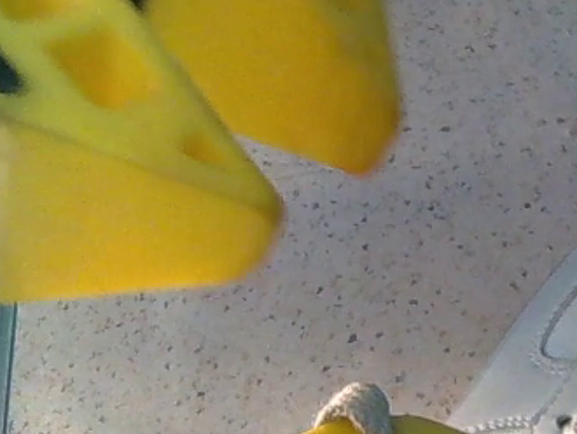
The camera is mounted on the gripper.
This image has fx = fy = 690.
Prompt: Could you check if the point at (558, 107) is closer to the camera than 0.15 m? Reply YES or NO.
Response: NO

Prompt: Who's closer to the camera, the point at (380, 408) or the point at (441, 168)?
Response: point at (380, 408)

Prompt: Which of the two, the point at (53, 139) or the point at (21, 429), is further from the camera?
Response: point at (21, 429)

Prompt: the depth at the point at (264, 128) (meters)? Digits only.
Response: 0.131

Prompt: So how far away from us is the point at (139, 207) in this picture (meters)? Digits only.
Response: 0.081

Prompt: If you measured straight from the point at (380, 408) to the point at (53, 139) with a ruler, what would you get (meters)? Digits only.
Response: 0.051

